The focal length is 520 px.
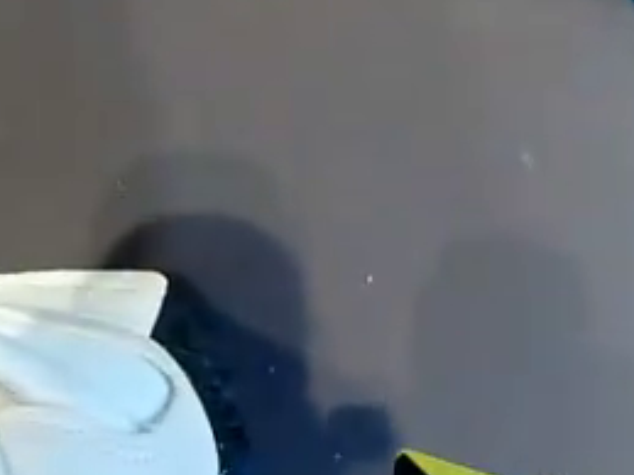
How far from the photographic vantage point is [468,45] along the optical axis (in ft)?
0.609

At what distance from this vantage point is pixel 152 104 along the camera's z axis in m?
0.158

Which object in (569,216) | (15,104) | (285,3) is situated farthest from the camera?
(569,216)

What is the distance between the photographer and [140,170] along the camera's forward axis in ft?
0.512

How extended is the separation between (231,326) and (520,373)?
0.363 ft

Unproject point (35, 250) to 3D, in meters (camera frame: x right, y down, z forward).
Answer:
(-0.089, 0.003, 0.147)

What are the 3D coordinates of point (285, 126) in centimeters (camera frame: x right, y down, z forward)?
(-1.0, -3.7, 16.7)

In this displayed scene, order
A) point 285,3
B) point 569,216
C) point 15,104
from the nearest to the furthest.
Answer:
1. point 15,104
2. point 285,3
3. point 569,216

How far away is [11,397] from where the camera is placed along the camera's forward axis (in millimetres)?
64

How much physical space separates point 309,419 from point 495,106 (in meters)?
0.133

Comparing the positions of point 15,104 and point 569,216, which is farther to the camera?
point 569,216

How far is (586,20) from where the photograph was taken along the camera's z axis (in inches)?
7.98

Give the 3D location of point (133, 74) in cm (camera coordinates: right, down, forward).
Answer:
(-5.9, -5.5, 15.7)

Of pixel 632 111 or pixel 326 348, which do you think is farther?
pixel 632 111

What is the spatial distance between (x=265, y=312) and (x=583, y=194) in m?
0.138

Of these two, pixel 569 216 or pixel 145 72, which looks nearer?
pixel 145 72

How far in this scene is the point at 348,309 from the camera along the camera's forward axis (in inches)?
6.63

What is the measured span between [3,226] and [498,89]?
0.607 feet

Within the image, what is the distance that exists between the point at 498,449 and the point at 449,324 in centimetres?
5.6

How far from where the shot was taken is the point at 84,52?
0.154 meters

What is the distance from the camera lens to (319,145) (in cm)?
16.9

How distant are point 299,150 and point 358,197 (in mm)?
25

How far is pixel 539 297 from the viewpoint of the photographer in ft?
0.610
